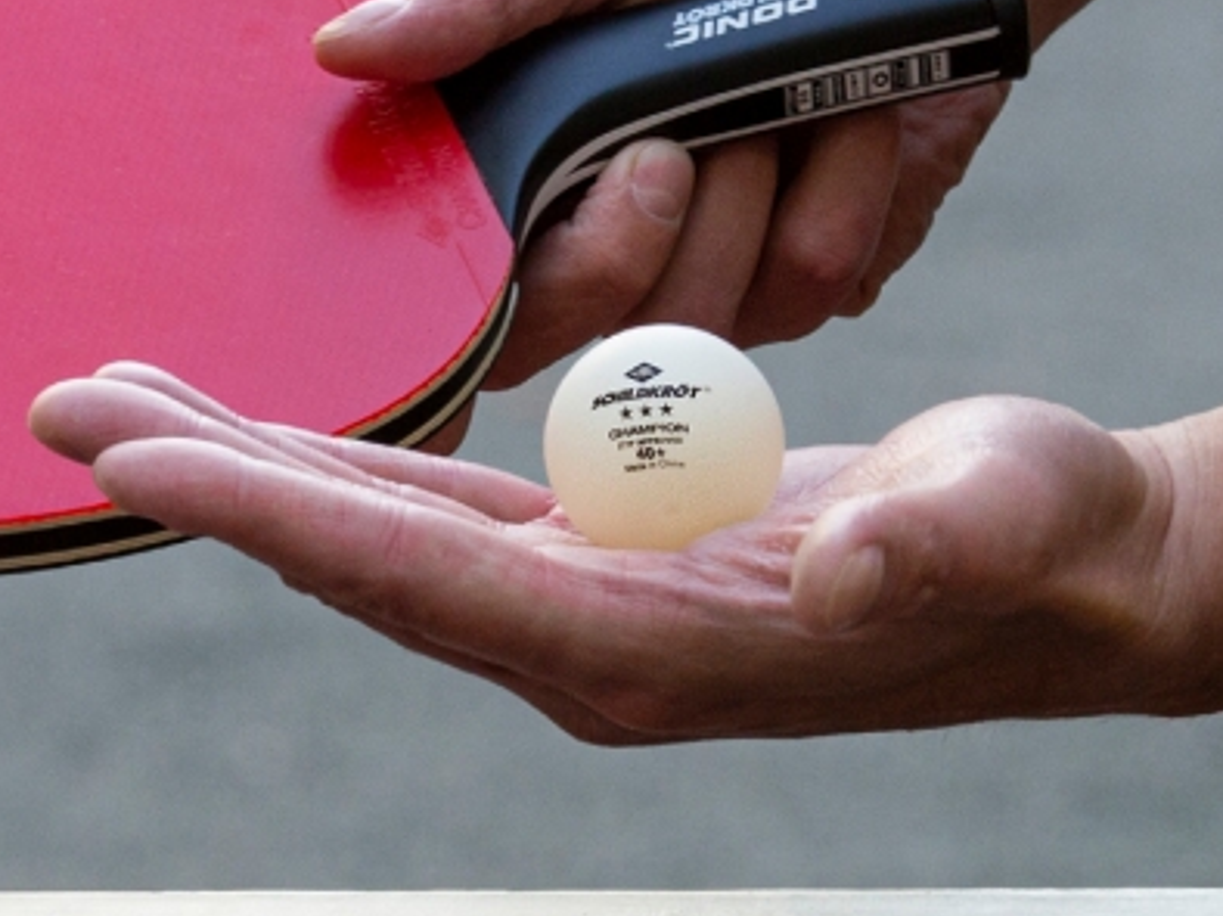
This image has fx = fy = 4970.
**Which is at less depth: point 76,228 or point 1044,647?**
Point 1044,647

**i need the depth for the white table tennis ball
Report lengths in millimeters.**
About 848 millimeters

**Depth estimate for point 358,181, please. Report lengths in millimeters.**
About 908 millimeters

